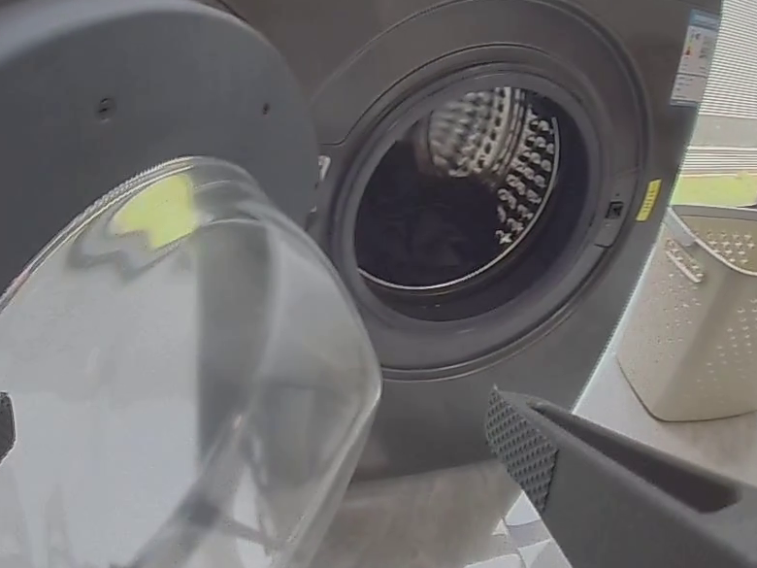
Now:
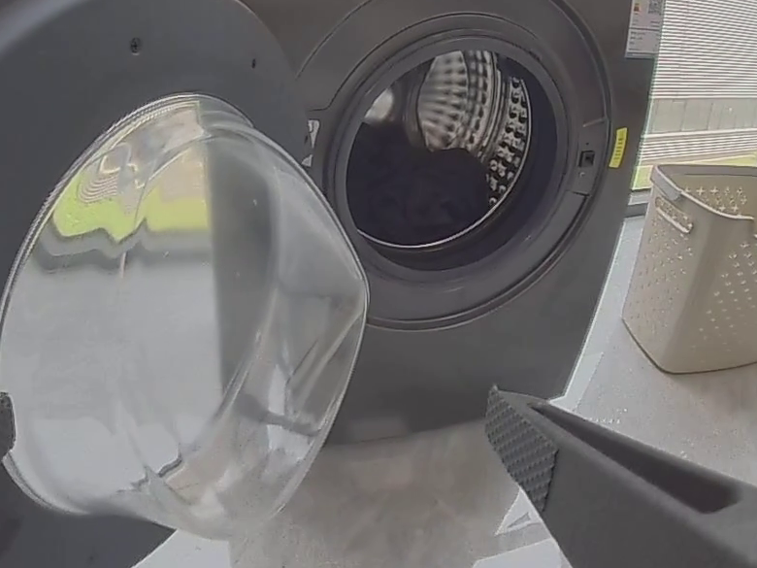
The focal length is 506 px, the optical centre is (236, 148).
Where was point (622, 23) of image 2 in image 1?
[672, 67]
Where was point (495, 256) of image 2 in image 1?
[505, 307]
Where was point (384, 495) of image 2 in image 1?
[363, 543]
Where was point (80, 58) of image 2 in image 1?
[23, 129]
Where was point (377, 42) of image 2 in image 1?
[406, 70]
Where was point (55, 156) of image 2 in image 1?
out of view
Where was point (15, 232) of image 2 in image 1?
out of view
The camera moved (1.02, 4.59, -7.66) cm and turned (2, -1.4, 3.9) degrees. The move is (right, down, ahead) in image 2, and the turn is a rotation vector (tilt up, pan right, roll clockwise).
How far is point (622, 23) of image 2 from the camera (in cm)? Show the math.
Same point in image 1: (672, 67)
Lens distortion: too large to triangulate
Estimated depth ~ 50.8 cm
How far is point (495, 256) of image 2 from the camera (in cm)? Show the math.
Same point in image 1: (505, 307)
Lens distortion: too large to triangulate
Estimated depth ~ 61.0 cm
